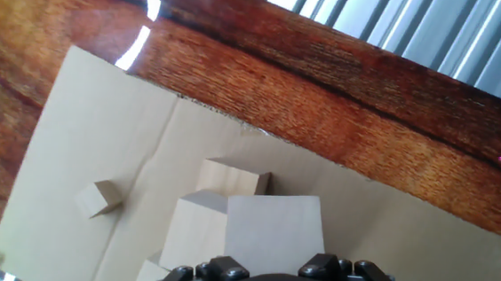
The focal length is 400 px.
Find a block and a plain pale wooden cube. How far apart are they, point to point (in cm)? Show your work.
Block: at (227, 178), depth ≈ 39.0 cm
Plain pale wooden cube: at (99, 199), depth ≈ 44.1 cm
Difference across the image ≈ 15.0 cm
Depth difference = 44.1 − 39.0 = 5.1 cm
Distance = √(difference across the image² + depth difference²) = √(15.0² + 5.1²) = 15.8 cm
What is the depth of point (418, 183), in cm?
42.9
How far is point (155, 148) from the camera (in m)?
0.465
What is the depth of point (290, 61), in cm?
44.7
